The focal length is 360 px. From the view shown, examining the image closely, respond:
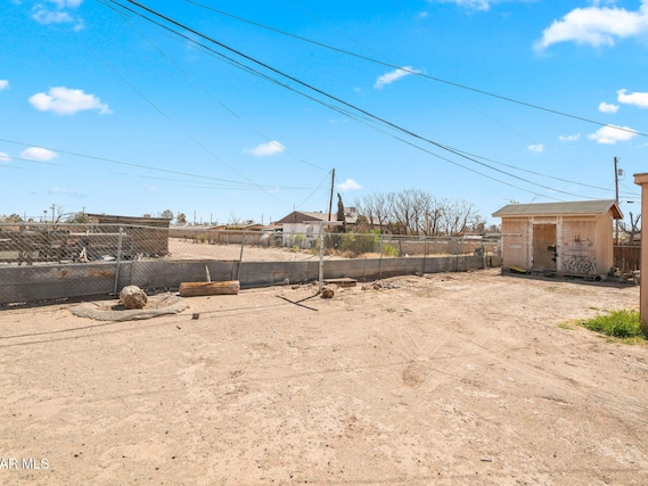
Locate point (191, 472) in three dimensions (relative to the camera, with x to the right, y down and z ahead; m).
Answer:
(-1.02, 1.79, 2.83)

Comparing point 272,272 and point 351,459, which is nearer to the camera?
point 351,459

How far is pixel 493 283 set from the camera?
15.2 metres

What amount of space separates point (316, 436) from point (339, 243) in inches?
682

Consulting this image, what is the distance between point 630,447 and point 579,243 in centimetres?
1718

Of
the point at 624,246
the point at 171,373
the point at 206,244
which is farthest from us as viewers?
the point at 206,244

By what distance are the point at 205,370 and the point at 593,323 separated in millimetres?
8173

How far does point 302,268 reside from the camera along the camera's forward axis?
12704 millimetres

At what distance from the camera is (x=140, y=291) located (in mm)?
7984

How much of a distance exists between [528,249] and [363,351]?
54.6 feet

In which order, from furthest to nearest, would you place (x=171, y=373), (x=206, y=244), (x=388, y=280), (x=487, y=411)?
(x=206, y=244)
(x=388, y=280)
(x=171, y=373)
(x=487, y=411)

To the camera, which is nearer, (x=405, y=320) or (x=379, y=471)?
(x=379, y=471)

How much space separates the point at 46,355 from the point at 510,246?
803 inches

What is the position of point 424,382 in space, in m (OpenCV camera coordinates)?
(1.33, 1.86, 4.74)

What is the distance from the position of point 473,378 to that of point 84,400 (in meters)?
4.73

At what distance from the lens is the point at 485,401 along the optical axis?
422 centimetres

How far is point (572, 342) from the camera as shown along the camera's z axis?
6841mm

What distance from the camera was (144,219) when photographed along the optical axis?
20.4 meters

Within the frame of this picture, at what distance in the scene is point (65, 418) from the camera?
3573 millimetres

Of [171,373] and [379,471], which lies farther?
[171,373]

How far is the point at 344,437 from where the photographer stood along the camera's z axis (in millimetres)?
3383

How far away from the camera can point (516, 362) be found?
5618 millimetres

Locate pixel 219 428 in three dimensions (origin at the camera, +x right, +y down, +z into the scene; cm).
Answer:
(-100, 178, 348)
